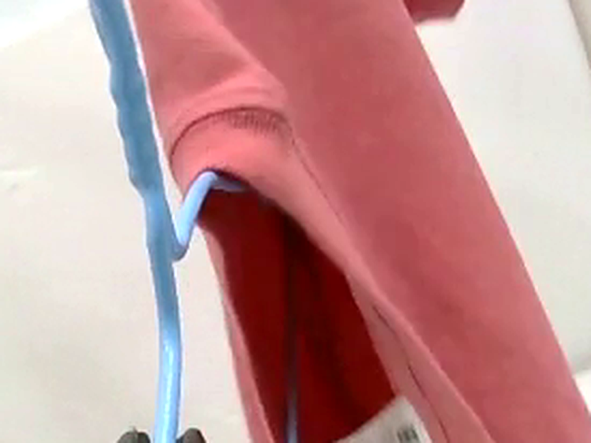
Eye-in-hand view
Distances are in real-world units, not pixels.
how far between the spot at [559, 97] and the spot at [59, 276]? The distance is about 553 millimetres.
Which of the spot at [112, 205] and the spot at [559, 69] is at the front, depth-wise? That would be the spot at [112, 205].
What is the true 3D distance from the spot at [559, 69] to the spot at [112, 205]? Estimated: 489 millimetres.
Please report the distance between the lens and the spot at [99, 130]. Looks like 804 millimetres.
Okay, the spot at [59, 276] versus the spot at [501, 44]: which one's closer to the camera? The spot at [59, 276] sits closer.
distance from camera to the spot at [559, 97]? About 953 millimetres from the camera.
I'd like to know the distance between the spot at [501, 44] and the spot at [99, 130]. That's roughly 423 millimetres.
